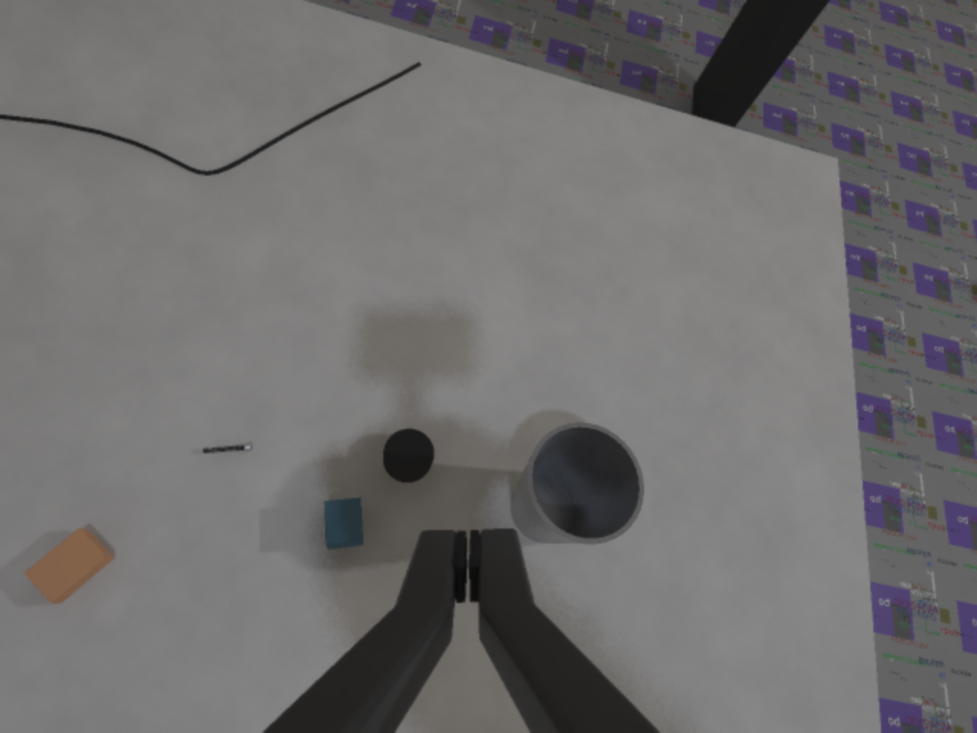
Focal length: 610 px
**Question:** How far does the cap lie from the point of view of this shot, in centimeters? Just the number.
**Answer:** 41.9

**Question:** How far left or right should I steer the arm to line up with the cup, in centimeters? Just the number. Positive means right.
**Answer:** 6.9

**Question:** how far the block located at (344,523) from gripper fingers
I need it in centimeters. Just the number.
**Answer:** 26.2

